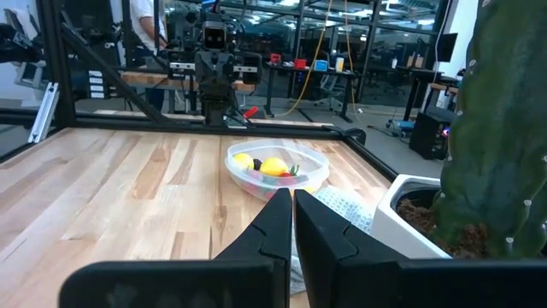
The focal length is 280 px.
Between pixel (x=300, y=22) and pixel (x=473, y=148), which is at greater depth? Answer: Pixel (x=300, y=22).
Between pixel (x=249, y=156) and pixel (x=281, y=109), which is at greater depth? Answer: Pixel (x=281, y=109).
Between pixel (x=104, y=16) and pixel (x=290, y=210), which is at greater depth? Answer: Pixel (x=104, y=16).
distance from camera to pixel (x=314, y=244)? Round it. Answer: Approx. 8 cm.
